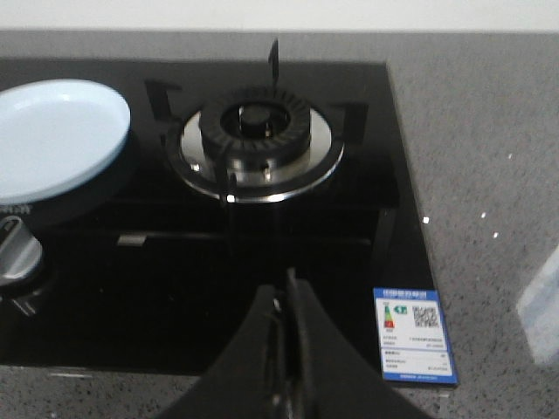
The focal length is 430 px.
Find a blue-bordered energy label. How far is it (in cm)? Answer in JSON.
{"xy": [412, 346], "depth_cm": 28.8}
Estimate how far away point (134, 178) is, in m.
0.41
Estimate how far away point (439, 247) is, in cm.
35.4
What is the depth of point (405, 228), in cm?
35.9
